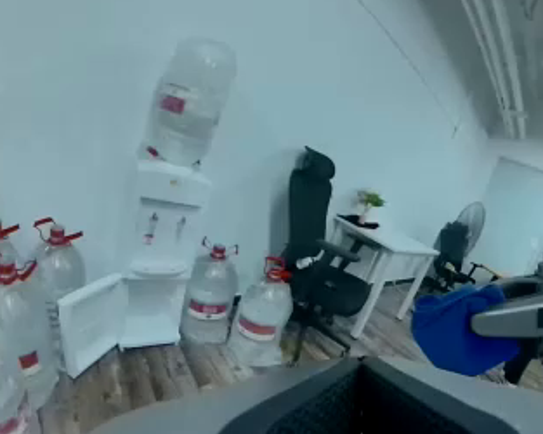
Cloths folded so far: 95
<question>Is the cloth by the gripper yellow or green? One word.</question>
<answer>Blue</answer>
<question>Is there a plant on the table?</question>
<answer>Yes, a small potted plant is on the table.</answer>
<question>Now determine: pixel (x=394, y=32) or pixel (x=477, y=370), which is farther from the camera?</question>
<answer>The more distant is pixel (x=394, y=32).</answer>
<question>Give me the depth of the cloth at (x=451, y=330).</question>
<answer>Looks like 0.6 ft.</answer>
<question>Give me the range from the camera to the dispenser at (x=169, y=247).</question>
<answer>Approximately 3.8 ft.</answer>
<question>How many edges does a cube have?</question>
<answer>12 edges</answer>
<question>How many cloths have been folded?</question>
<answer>95 cloths</answer>
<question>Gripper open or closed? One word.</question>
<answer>Closed</answer>
<question>Pixel (x=261, y=254) to the cloth at (x=451, y=330), how far?</question>
<answer>About 5.2 ft, straight-line.</answer>
